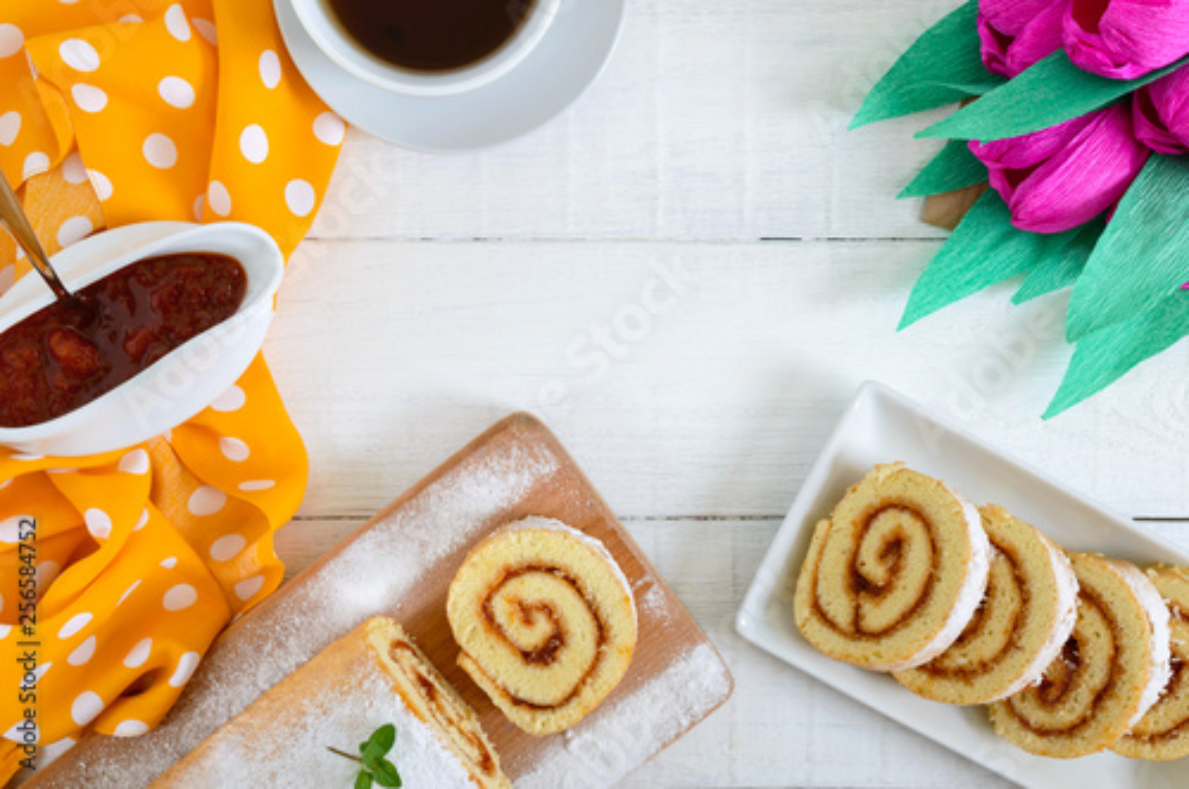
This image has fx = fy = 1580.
The sliced swiss roll at (543, 623) width in centimetres? Reply in plain English.

Close to 7.4 centimetres.

Quick check: width of the pink tulip flower at (1066, 169) in centimetres? Reply in plain English.

Looks like 3.3 centimetres.

Distance, the pink tulip flower at (1066, 169) to the sliced swiss roll at (543, 623) in centimetres? Reply in plain English.

It's about 23.7 centimetres.

